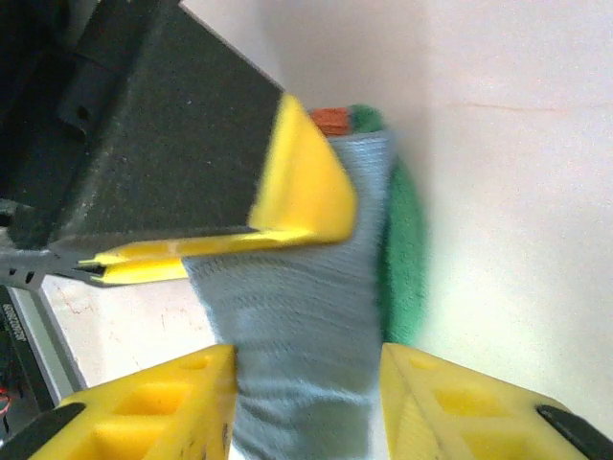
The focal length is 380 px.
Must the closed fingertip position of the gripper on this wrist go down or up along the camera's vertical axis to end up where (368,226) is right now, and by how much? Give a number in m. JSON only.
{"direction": "up", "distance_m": 0.035}

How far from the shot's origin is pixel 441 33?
0.408 feet

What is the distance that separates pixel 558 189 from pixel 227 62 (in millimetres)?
94

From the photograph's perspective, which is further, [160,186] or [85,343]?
[85,343]

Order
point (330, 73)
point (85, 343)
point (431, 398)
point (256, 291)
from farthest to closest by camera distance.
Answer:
point (85, 343)
point (330, 73)
point (256, 291)
point (431, 398)

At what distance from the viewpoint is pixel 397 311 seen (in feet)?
0.40

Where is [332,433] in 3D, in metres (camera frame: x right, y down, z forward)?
(0.007, 0.053, 0.097)

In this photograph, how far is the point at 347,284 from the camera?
10.0 cm

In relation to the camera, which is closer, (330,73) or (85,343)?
(330,73)

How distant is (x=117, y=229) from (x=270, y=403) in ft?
0.18

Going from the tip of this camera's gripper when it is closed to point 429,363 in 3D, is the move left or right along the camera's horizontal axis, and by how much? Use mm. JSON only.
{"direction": "right", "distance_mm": 25}

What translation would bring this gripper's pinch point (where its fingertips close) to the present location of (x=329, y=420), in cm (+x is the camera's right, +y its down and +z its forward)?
(0.5, 1.5, 0.2)

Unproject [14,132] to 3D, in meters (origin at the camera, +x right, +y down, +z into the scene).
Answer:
(-0.057, -0.019, 0.073)

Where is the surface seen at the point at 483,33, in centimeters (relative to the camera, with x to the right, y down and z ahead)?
(5.6, -6.2, 11.7)

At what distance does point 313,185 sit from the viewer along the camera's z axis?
0.300ft

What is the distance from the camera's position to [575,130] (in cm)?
10.2

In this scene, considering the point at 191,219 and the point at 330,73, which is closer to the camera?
the point at 191,219

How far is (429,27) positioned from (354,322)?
0.10m

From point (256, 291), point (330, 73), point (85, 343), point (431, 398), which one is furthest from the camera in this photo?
point (85, 343)

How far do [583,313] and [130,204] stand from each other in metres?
0.11

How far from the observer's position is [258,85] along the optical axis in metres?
0.09

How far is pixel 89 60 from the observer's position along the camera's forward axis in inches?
2.97

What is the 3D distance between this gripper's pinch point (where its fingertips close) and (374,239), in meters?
0.04

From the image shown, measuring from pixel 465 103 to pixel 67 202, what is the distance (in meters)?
0.11

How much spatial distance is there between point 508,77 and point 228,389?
4.59 inches

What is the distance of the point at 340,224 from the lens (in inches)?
3.97

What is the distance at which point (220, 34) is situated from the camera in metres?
0.19
